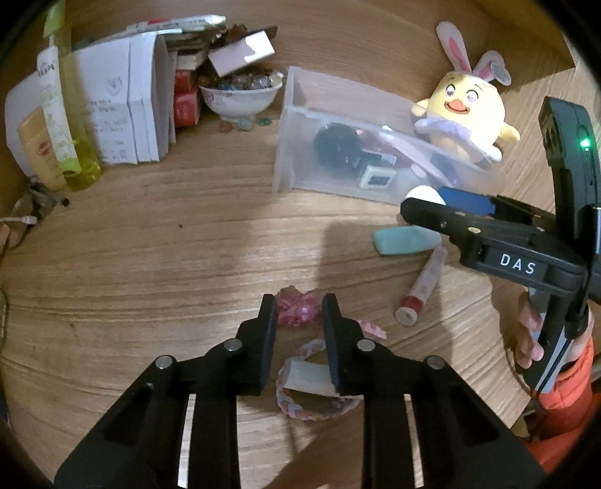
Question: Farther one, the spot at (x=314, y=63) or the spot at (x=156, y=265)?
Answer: the spot at (x=314, y=63)

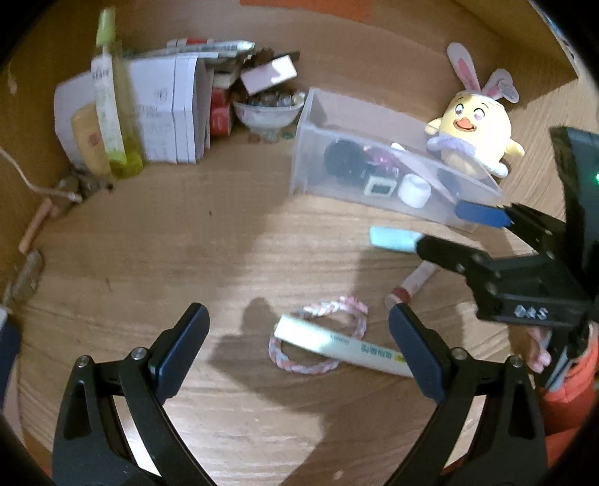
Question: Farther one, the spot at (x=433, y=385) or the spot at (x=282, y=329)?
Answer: the spot at (x=282, y=329)

